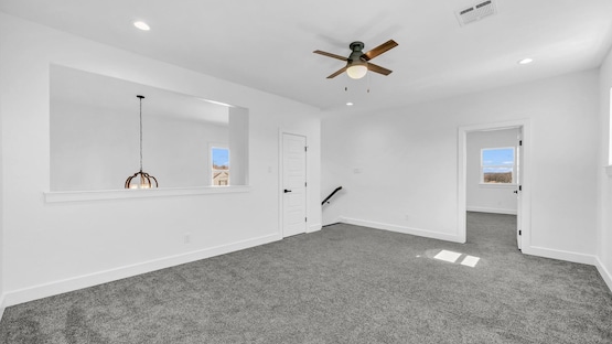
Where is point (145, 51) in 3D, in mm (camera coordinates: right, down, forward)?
(-1902, -1437, 3303)

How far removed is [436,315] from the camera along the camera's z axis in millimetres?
2210

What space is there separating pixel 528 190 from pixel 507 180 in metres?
4.51

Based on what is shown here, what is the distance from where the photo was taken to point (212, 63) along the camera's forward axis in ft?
11.7

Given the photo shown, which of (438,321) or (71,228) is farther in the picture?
(71,228)

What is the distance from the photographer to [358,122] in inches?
249

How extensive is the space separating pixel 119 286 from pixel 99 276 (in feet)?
0.91

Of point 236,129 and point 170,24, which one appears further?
point 236,129

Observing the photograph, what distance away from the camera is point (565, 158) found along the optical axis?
3571mm

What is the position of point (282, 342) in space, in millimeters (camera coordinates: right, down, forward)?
(-161, 1261, 1926)

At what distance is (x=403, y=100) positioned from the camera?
16.9 ft

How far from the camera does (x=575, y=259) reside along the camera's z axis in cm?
345

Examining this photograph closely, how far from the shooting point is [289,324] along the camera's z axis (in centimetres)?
215

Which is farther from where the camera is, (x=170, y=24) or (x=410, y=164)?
(x=410, y=164)

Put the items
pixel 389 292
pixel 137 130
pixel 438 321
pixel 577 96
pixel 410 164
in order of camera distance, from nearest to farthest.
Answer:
pixel 438 321
pixel 389 292
pixel 577 96
pixel 410 164
pixel 137 130

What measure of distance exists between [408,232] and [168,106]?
226 inches

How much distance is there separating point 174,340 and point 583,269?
15.5 ft

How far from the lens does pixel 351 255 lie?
3.97 metres

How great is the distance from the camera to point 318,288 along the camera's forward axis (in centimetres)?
282

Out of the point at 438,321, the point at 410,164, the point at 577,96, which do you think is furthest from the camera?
the point at 410,164

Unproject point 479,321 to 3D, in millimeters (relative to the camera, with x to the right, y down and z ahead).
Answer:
(1466, 1258, 2103)

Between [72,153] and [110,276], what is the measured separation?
426 cm

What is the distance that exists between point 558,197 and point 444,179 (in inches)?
64.0
